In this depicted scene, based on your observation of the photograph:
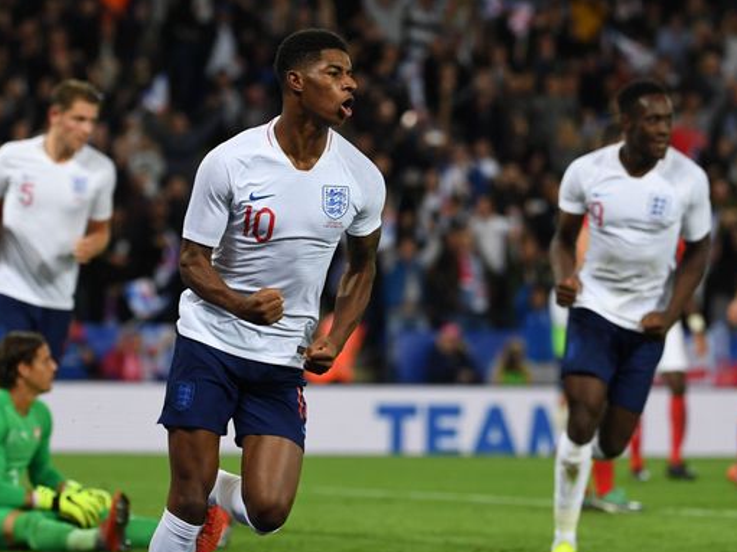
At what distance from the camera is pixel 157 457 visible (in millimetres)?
36959

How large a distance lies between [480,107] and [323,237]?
33285 millimetres

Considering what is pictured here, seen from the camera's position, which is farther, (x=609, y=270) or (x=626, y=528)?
(x=626, y=528)

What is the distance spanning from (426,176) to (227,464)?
10481 millimetres

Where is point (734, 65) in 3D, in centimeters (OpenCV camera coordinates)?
(508, -292, 5012)

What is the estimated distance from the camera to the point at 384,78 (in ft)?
149

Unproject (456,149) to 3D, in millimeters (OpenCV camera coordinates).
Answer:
(1080, -1558, 44254)

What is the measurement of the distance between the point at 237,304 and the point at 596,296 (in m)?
6.32

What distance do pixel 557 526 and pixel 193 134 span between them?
2548 centimetres

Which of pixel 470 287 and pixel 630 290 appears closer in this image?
pixel 630 290

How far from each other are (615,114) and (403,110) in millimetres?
25362

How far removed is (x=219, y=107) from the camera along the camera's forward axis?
4376 centimetres

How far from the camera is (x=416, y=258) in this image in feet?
132

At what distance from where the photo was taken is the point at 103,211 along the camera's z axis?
21.6 meters

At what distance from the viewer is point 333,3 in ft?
158

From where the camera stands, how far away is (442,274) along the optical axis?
4009cm

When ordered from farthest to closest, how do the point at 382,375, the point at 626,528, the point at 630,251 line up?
the point at 382,375 > the point at 626,528 > the point at 630,251

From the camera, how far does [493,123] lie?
46110mm

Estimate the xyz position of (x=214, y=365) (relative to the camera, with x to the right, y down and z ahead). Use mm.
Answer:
(-549, 318, 12811)

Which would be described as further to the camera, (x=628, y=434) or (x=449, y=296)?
(x=449, y=296)

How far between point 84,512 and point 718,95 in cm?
2989

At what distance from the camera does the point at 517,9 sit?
50.8 m

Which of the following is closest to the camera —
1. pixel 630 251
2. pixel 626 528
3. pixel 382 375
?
pixel 630 251
